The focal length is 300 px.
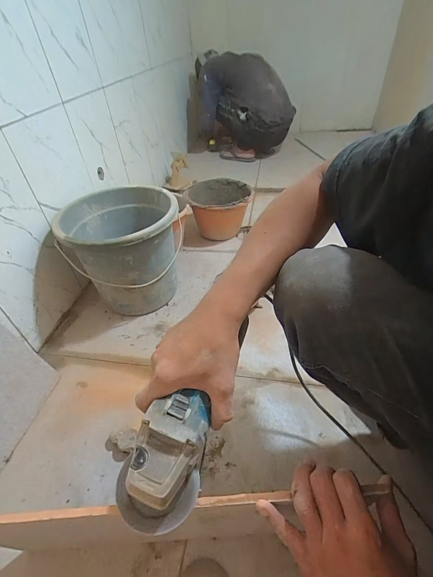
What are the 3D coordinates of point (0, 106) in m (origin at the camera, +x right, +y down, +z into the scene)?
(-0.481, -0.407, 0.658)

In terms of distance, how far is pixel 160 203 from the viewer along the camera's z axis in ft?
2.76

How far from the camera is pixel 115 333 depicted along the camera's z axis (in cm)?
82.4

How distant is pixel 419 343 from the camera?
286 millimetres

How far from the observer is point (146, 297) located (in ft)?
2.69

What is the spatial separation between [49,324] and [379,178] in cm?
85.7

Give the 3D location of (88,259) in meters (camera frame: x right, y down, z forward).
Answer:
(-0.305, -0.068, 0.702)

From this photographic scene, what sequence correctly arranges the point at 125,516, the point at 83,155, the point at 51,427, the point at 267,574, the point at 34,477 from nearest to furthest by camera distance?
the point at 125,516 < the point at 267,574 < the point at 34,477 < the point at 51,427 < the point at 83,155

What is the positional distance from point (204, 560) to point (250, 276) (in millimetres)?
449

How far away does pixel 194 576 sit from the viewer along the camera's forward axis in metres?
0.44

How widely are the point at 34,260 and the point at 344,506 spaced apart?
82.5cm

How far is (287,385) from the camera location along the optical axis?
0.66 m

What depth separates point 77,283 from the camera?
0.93 meters

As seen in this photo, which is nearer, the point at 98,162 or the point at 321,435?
the point at 321,435

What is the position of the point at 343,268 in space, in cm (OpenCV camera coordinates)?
(12.8, -2.1, 29.8)

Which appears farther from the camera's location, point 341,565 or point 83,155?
point 83,155

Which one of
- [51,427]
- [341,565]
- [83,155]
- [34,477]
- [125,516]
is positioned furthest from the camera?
[83,155]

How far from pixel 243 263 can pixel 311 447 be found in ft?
1.40

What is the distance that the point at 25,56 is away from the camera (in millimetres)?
746

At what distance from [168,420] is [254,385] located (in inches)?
16.20

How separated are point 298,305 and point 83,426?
0.56 meters

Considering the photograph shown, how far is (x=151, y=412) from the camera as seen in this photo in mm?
296

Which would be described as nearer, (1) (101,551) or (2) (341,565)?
(2) (341,565)
